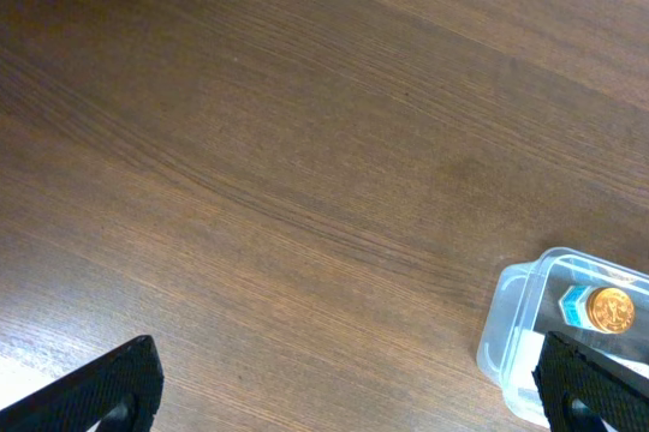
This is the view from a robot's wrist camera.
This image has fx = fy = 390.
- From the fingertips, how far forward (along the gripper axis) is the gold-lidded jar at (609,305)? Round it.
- Still 8 in.
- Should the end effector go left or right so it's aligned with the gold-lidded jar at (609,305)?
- Right.
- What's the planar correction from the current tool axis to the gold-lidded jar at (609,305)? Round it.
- It's 9 in right and 6 in down.
